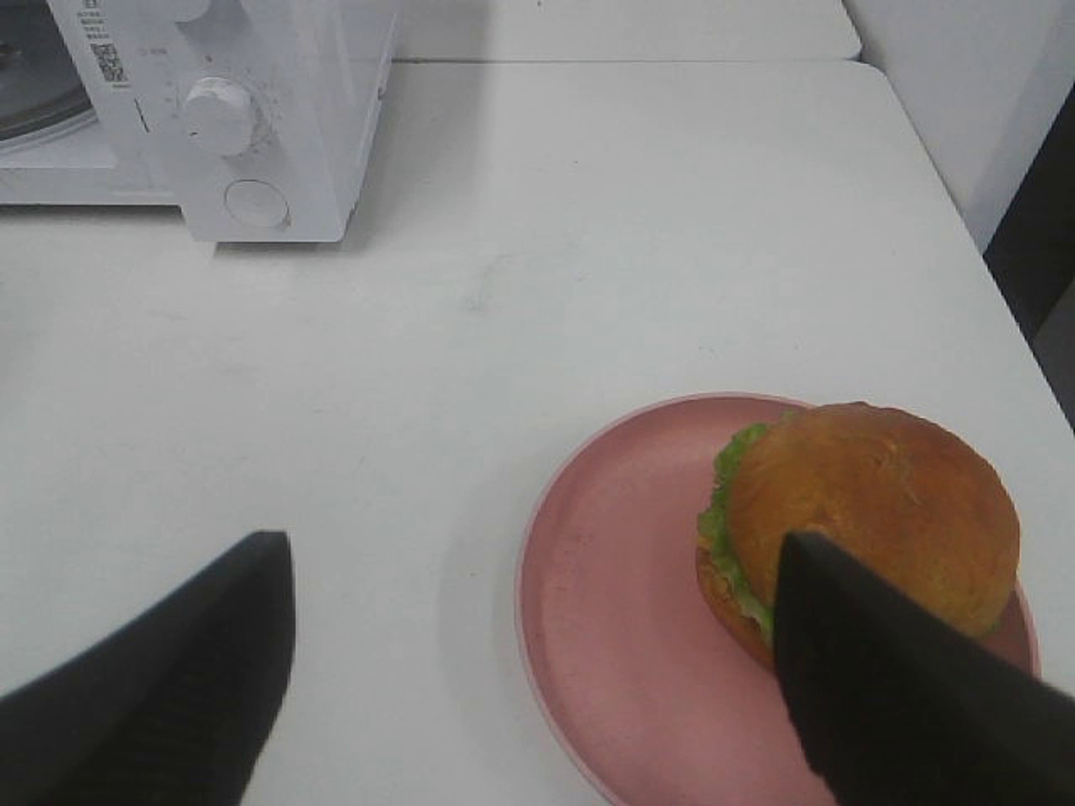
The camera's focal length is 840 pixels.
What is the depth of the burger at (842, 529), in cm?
30.9
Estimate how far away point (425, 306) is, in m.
0.504
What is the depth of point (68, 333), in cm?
49.1
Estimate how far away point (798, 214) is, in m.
0.561
